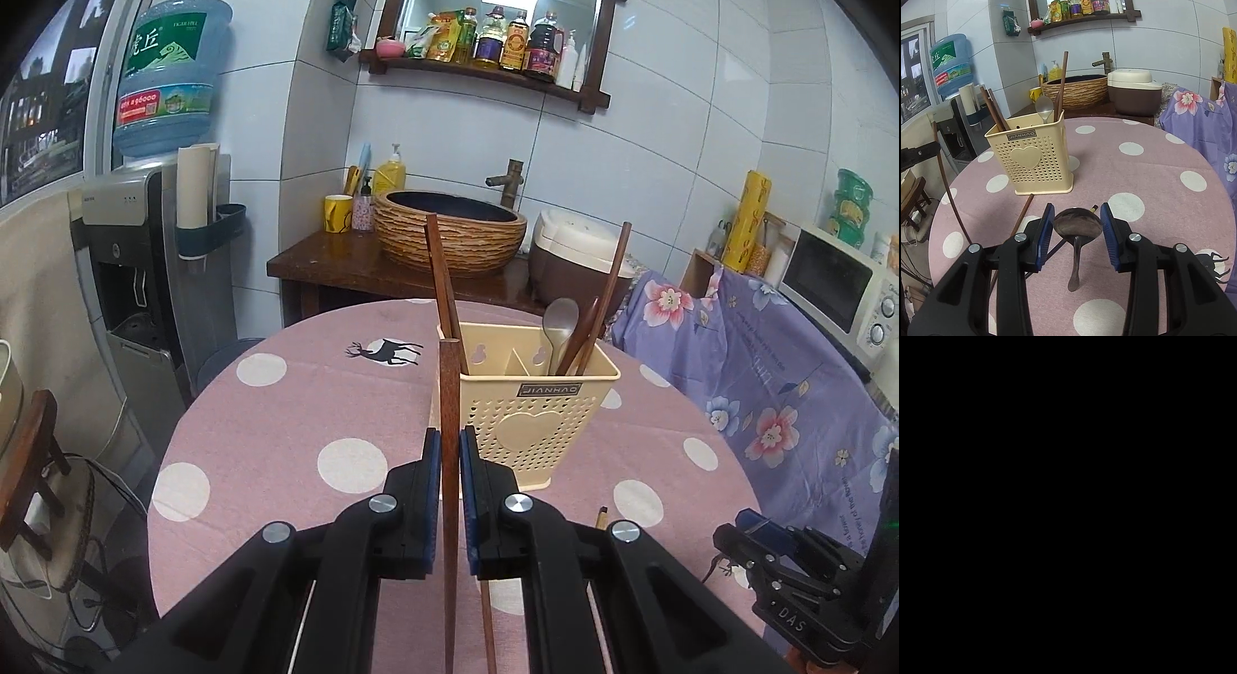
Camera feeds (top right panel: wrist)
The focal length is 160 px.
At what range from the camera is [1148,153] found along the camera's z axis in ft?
1.277

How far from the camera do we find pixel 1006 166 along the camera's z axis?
0.299m

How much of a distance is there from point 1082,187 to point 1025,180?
0.395ft

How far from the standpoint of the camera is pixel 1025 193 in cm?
34.2

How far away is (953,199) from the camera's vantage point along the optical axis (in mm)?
370

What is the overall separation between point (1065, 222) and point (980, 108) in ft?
2.962

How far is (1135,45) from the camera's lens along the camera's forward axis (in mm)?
717

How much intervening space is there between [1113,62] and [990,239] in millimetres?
1111

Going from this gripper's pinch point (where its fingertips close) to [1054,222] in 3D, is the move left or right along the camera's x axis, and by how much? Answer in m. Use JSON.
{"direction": "left", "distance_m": 0.019}

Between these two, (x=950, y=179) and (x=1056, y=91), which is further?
(x=950, y=179)

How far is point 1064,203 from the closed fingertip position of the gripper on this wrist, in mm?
182

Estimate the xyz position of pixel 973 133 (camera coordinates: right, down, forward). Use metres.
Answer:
(-0.580, -0.206, 0.827)

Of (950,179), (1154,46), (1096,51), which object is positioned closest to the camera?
(1154,46)

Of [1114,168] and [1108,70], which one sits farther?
[1108,70]

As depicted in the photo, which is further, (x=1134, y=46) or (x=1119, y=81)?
(x=1134, y=46)

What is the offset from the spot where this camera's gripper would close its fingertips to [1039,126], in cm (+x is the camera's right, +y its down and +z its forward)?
(-5.4, -9.9, 10.6)

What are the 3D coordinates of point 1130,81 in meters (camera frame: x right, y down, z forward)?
(0.224, -0.322, 0.494)

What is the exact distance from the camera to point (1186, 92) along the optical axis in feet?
1.553

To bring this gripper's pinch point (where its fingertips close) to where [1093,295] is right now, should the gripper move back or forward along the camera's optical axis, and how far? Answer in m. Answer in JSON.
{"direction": "forward", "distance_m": 0.034}

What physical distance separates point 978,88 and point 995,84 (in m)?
0.130

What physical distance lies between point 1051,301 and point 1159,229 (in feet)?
0.671

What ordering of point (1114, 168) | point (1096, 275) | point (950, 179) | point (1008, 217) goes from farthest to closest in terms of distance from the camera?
point (950, 179)
point (1114, 168)
point (1008, 217)
point (1096, 275)

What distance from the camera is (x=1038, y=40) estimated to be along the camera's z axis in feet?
2.901

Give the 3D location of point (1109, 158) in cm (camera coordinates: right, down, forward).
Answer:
(10.3, -2.3, 39.8)

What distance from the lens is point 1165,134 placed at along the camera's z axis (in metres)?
0.450

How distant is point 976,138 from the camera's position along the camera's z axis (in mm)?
854

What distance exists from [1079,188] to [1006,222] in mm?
168
